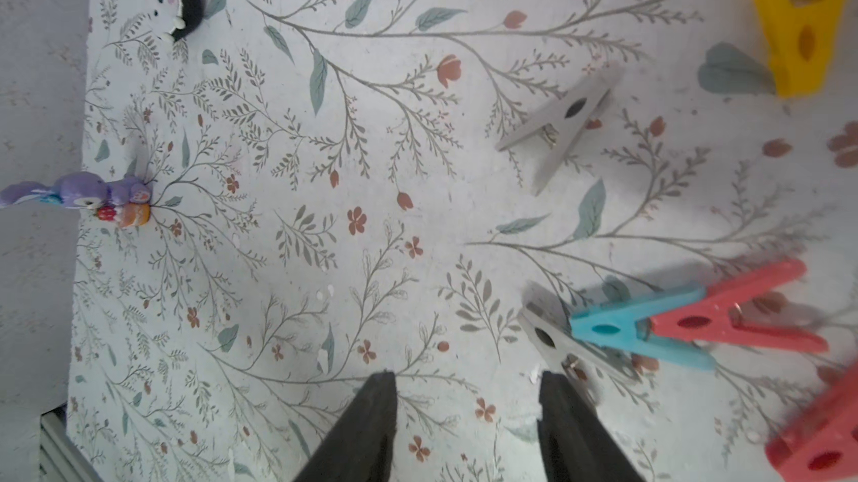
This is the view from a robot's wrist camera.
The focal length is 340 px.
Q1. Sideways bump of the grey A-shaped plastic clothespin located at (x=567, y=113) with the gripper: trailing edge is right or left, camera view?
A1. left

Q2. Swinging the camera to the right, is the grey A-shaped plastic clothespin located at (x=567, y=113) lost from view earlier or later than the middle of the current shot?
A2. later

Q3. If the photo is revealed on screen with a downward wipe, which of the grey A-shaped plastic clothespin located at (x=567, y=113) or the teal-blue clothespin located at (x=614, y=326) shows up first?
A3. the grey A-shaped plastic clothespin

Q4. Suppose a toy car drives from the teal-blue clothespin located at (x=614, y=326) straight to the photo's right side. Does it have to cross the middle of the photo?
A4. no

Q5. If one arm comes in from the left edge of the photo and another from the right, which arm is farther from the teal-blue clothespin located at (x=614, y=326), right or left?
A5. left

